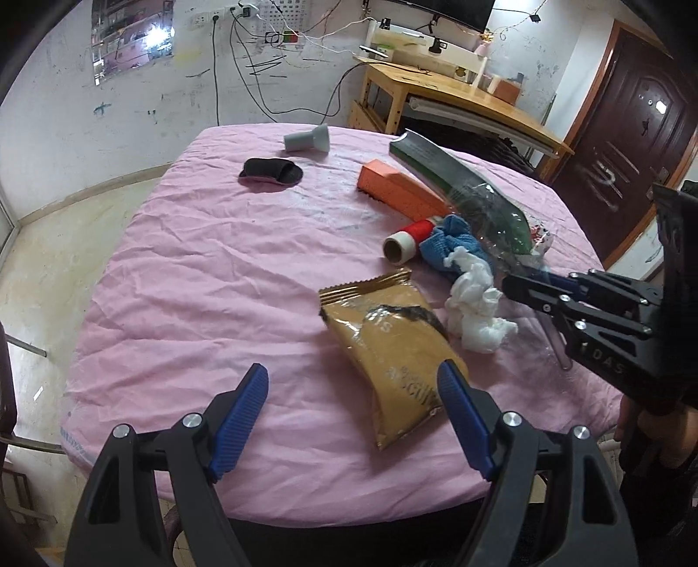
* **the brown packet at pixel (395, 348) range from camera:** 0.126 m
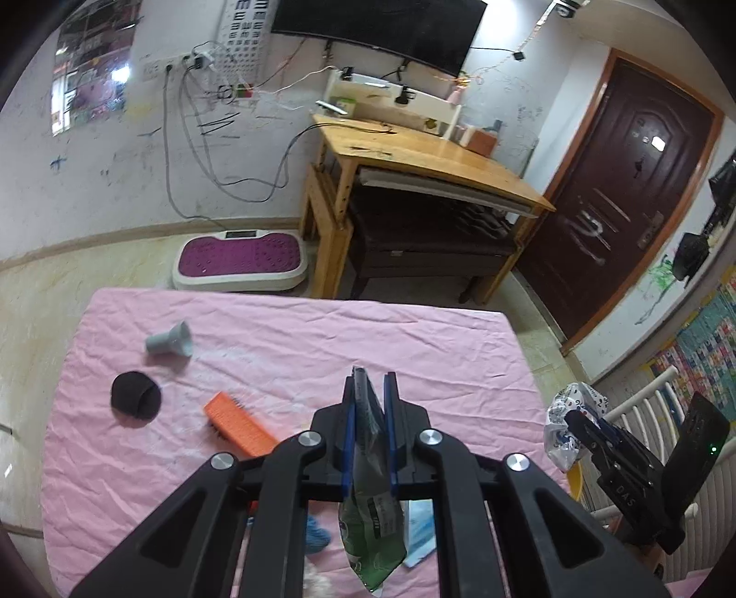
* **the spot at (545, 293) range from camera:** 1.761 m
